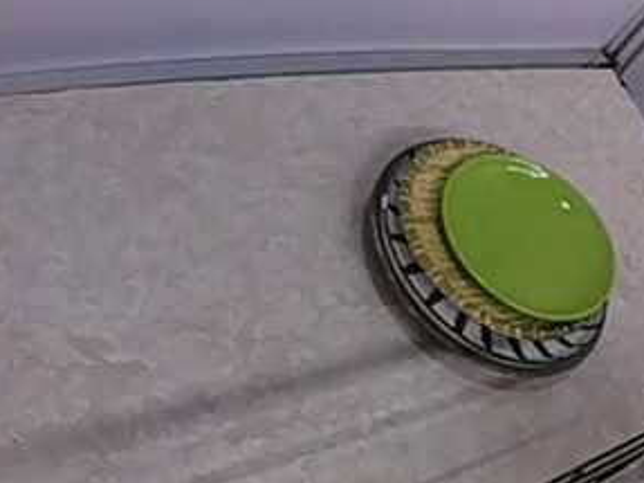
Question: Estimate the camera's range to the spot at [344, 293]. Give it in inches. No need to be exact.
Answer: The spot at [344, 293] sits about 22 in away.

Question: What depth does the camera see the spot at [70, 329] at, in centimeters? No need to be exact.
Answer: 46 cm, roughly.

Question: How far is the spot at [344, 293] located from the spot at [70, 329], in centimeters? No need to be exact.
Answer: About 19 cm.

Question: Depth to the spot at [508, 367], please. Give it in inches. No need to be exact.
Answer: I'd estimate 22 in.

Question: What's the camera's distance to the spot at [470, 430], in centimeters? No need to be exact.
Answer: Around 52 cm.

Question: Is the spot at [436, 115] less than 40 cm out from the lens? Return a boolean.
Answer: False

